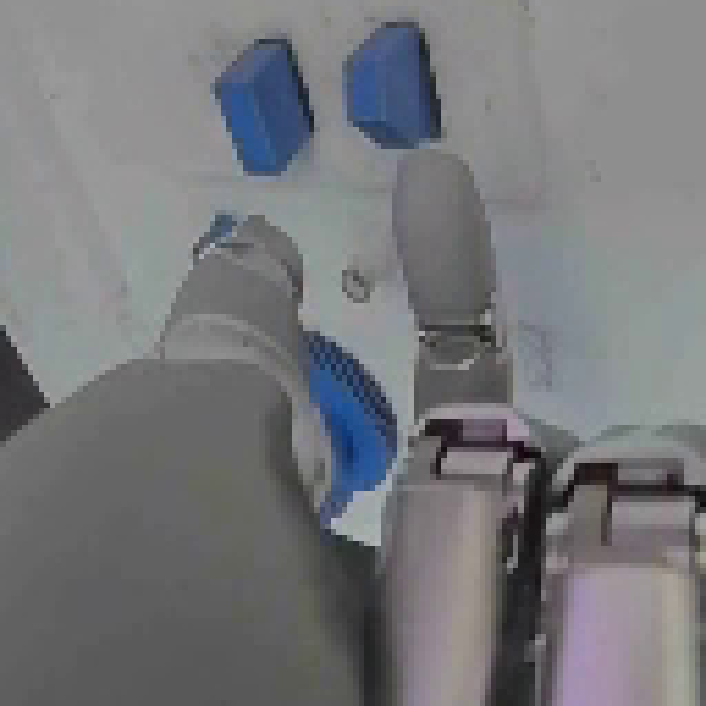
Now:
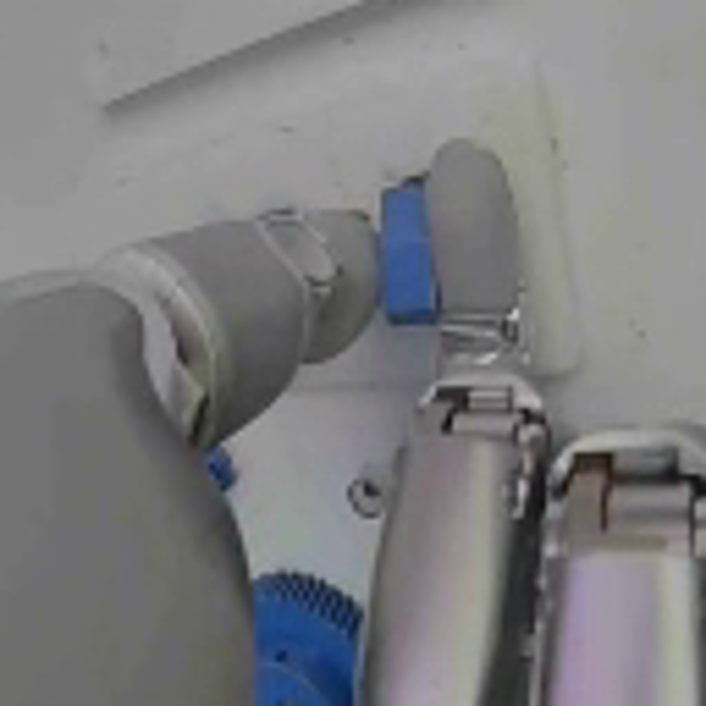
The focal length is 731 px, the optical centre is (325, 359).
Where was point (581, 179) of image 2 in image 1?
[547, 35]
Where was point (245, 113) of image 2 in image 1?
out of view
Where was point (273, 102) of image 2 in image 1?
out of view
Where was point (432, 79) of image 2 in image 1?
out of view
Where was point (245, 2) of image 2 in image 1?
out of view
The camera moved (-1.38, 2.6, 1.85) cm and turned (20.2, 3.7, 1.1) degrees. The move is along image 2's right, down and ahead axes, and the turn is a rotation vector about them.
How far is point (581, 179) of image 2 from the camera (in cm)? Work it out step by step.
Match in image 1: (547, 35)
Lens distortion: too large to triangulate
Depth: about 13.3 cm
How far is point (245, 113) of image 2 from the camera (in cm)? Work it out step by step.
Match in image 1: out of view, so can't triangulate
Depth: about 16.0 cm
